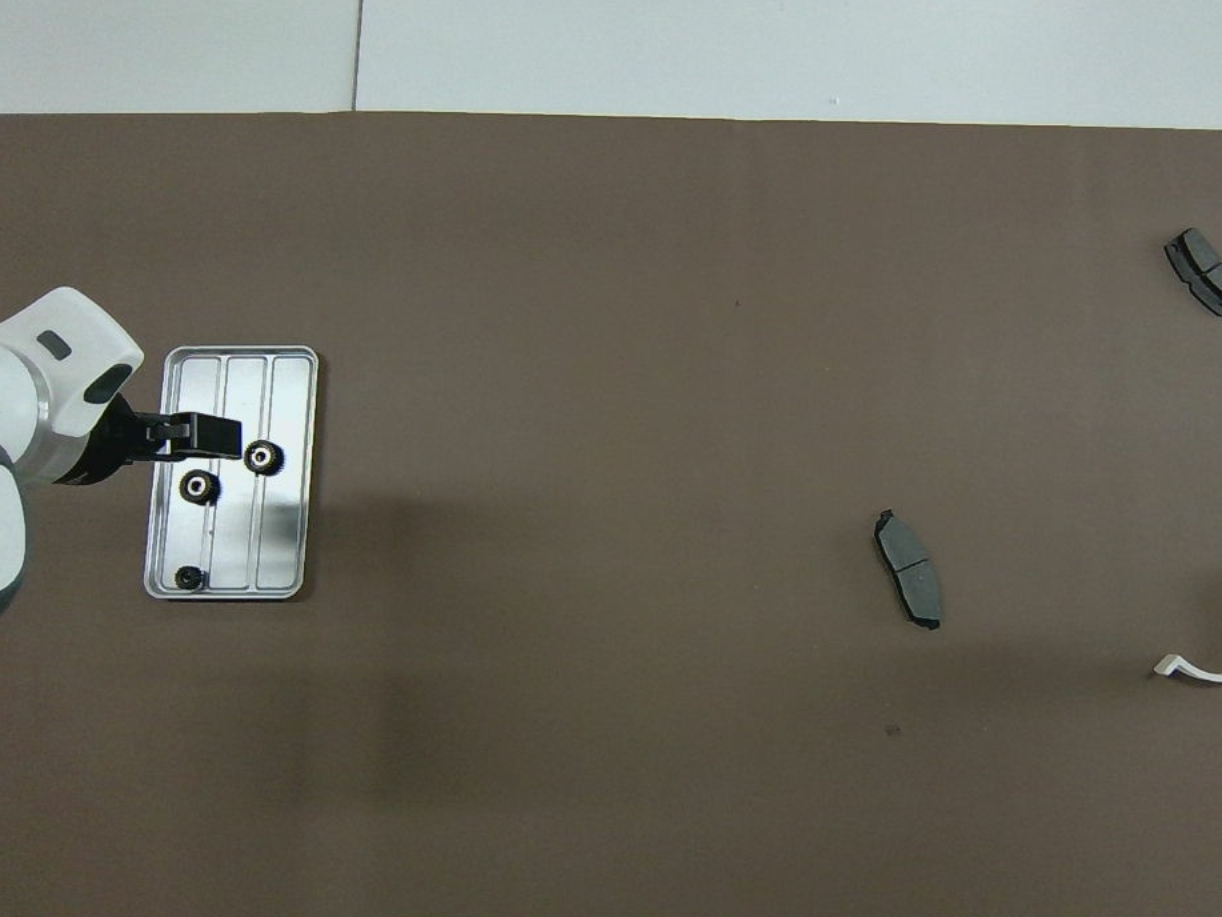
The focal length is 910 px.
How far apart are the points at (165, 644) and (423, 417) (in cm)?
31.3
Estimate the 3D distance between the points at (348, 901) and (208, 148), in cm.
74.6
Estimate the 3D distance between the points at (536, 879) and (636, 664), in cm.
20.9
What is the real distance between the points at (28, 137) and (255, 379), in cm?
36.0
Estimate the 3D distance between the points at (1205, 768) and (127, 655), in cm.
100.9
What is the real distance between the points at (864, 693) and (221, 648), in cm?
60.1
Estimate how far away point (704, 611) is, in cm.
86.1
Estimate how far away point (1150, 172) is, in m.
0.93
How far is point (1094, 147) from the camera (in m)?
0.93
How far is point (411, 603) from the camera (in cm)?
86.0
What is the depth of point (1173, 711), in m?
0.85
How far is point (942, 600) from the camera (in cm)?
85.8
